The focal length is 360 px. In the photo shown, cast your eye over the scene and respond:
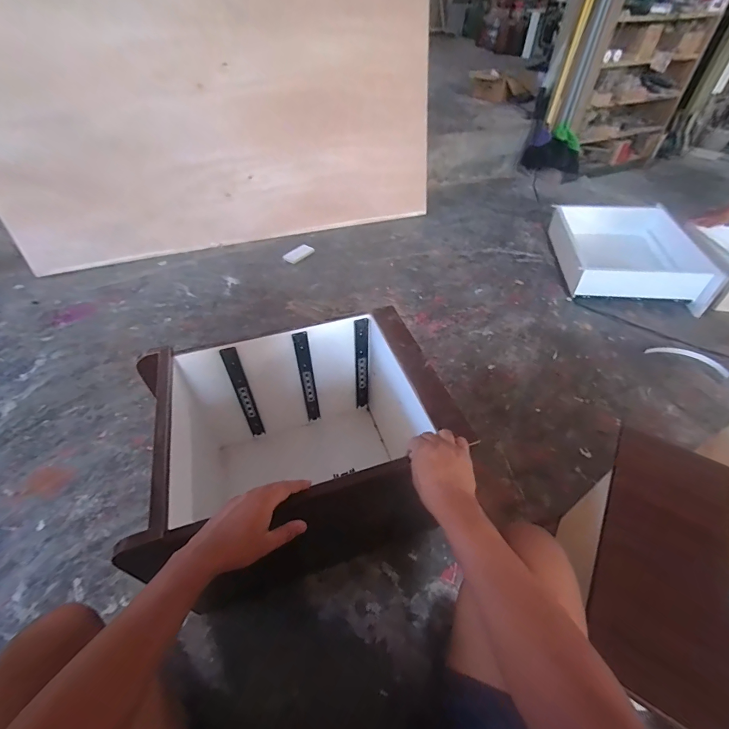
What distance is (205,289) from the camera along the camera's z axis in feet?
5.82

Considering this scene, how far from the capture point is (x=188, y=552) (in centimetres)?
43.7

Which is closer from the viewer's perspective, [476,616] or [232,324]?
[476,616]

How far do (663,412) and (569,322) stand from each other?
0.47m

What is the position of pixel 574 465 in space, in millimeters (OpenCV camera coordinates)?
(621, 299, 1070)

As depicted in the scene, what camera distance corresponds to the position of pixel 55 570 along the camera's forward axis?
2.913ft

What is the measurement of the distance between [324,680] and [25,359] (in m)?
1.60

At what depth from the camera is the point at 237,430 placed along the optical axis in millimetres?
1060

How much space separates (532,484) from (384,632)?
0.55 meters

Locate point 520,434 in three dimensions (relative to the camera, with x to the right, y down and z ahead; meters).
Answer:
(0.497, 0.224, 1.154)

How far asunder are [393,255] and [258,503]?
1.67 m

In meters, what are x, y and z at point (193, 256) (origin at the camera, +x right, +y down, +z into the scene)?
(-0.924, -0.584, 1.957)

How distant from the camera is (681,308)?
159.4 cm

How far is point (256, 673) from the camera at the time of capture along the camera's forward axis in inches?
28.10

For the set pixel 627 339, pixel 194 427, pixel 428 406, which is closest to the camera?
pixel 428 406

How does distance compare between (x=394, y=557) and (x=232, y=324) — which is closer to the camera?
(x=394, y=557)

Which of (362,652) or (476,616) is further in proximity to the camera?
(362,652)

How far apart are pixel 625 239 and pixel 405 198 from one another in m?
1.25

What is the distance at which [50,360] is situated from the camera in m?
1.40

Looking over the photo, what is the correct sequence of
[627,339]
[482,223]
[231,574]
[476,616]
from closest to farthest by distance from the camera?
[476,616] → [231,574] → [627,339] → [482,223]

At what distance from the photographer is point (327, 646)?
770mm

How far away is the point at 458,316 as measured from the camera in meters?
1.55

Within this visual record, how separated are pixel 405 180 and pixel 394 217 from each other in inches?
9.24
